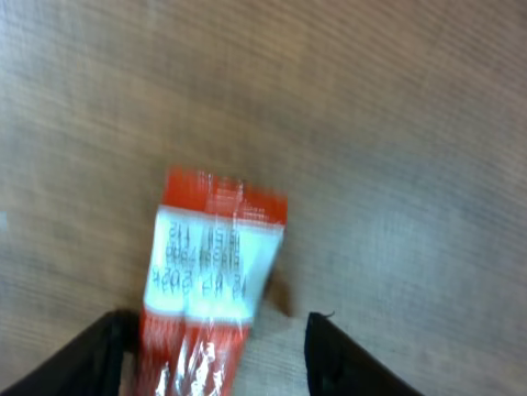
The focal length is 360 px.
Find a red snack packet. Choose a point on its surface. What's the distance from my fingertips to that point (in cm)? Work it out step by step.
Where the fingertips would meet: at (213, 328), depth ≈ 9.5 cm
Red snack packet: at (221, 220), depth ≈ 7.6 cm
Ahead = object depth - fingertip depth = 7.6 - 9.5 = -1.9 cm
Right of the fingertips ≈ 0.2 cm
Down from the fingertips ≈ -3.0 cm
Distance = √(ahead² + right² + down²) = √((-1.9)² + 0.2² + (-3.0)²) = 3.6 cm
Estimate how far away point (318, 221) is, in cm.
9.7
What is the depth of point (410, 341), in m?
0.11
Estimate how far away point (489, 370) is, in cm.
11.7
